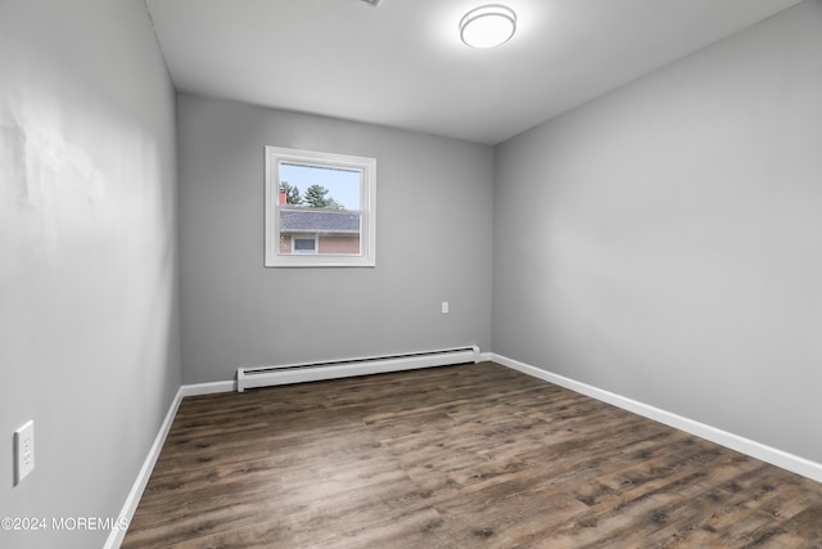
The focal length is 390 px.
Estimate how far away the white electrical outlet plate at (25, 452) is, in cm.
84.3
